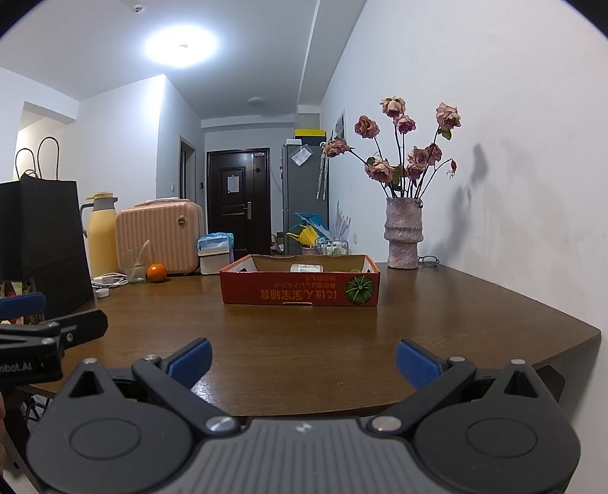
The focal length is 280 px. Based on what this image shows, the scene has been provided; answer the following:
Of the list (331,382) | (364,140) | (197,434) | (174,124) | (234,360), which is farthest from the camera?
(174,124)

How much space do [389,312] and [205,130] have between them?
5.234 m

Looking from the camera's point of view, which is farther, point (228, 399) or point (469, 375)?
point (228, 399)

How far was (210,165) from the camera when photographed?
15.501ft

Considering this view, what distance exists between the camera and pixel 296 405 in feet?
0.868

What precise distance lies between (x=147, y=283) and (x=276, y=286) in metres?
0.471

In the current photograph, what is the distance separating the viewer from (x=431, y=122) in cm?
95.2

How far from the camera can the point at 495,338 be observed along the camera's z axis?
376mm

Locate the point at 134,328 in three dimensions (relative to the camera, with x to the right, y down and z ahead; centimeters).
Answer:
(-30.8, 9.9, 43.7)

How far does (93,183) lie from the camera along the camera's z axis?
2.529 metres

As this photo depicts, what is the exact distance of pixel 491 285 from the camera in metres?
0.685

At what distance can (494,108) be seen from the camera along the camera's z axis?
580 millimetres

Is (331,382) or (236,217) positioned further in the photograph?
(236,217)

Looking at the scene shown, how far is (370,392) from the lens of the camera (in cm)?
28.1

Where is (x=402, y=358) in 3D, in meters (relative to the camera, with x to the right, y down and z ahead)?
(0.046, 0.040, 0.126)

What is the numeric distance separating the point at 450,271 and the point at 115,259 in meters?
1.149

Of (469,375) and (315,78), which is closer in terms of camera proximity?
(469,375)

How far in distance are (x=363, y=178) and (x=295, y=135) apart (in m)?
1.799

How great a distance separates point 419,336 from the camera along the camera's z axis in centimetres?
40.8

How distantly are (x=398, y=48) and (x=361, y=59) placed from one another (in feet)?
2.372

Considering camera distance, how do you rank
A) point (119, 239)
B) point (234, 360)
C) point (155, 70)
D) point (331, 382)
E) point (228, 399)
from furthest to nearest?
point (155, 70) → point (119, 239) → point (234, 360) → point (331, 382) → point (228, 399)

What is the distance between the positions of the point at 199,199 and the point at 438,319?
15.629ft

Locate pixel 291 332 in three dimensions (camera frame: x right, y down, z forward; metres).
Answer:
(-0.023, 0.093, 0.442)
